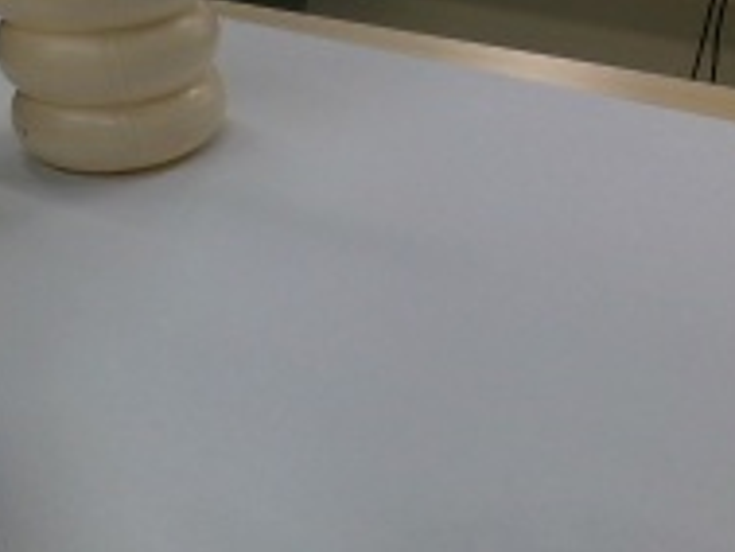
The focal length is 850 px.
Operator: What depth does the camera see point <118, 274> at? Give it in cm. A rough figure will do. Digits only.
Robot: 31
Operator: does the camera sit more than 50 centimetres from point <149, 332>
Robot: Nope.
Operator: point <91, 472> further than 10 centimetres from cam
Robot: Yep.
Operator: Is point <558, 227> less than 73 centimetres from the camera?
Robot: Yep.
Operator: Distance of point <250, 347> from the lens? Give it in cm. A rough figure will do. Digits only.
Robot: 27
